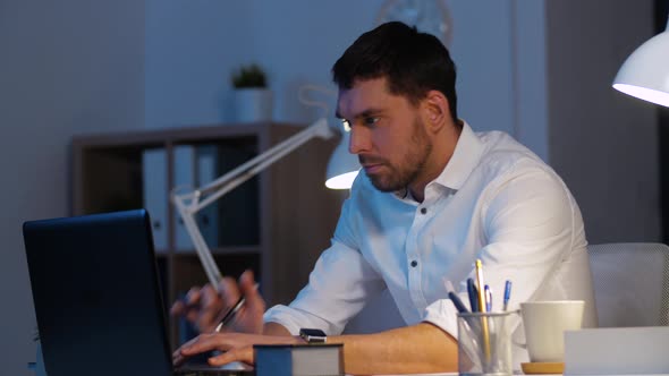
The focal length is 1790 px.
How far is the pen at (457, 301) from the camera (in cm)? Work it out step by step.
Opposite edges: (449, 291), (465, 313)
Actual size across the view ≈ 4.0 cm
Size in pixels = √((465 - 449)² + (313 - 291)²) = 27 px
Depth = focal length · actual size / size in pixels = 1790 · 4.0 / 27 = 265.2 cm
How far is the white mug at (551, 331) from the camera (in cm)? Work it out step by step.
Opposite edges: (520, 311), (584, 311)
Actual size across the view ≈ 9.9 cm
Size in pixels = 584 - 520 = 64 px
Depth = focal length · actual size / size in pixels = 1790 · 9.9 / 64 = 276.9 cm
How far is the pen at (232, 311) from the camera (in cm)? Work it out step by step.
Opposite edges: (245, 296), (215, 332)
Actual size across the view ≈ 8.0 cm
Size in pixels = √((245 - 215)² + (332 - 296)²) = 47 px
Depth = focal length · actual size / size in pixels = 1790 · 8.0 / 47 = 304.7 cm
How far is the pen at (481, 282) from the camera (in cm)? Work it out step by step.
Opposite edges: (477, 259), (484, 313)
Actual size across the view ≈ 8.1 cm
Size in pixels = √((484 - 477)² + (313 - 259)²) = 54 px
Depth = focal length · actual size / size in pixels = 1790 · 8.1 / 54 = 268.5 cm
